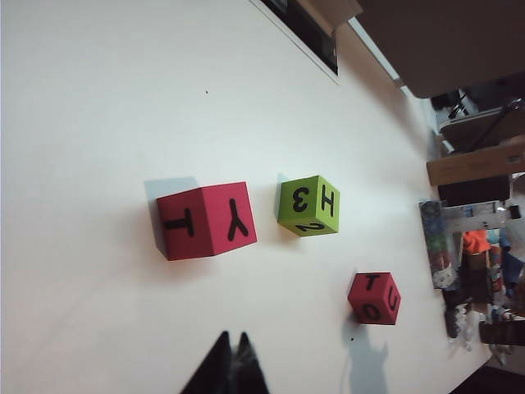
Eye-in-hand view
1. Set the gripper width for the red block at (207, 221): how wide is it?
Maybe 48mm.
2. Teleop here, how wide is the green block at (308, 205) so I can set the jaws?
It's about 68mm across.
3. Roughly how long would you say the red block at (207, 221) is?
About 69mm.
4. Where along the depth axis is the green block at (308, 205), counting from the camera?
395mm or so.
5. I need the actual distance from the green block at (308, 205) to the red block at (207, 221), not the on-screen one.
Looks like 160mm.
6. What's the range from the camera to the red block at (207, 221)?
260mm or so.
